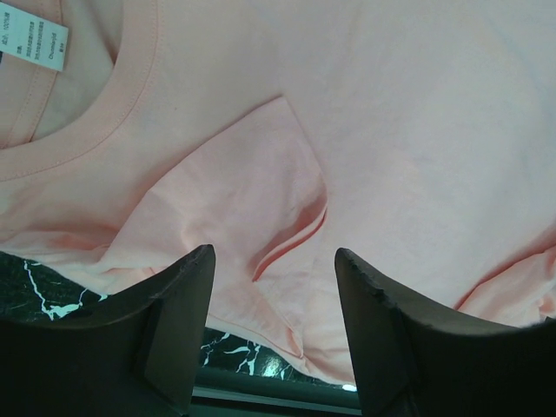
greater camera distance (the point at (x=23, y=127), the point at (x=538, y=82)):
point at (x=538, y=82)
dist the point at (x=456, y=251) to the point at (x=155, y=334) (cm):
33.2
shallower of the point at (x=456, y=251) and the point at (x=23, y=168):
point at (x=23, y=168)
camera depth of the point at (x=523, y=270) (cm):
37.5
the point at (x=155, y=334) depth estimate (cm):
8.1
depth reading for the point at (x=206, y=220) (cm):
25.3
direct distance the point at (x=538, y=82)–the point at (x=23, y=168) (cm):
41.1
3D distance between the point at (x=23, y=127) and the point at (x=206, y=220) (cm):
12.9
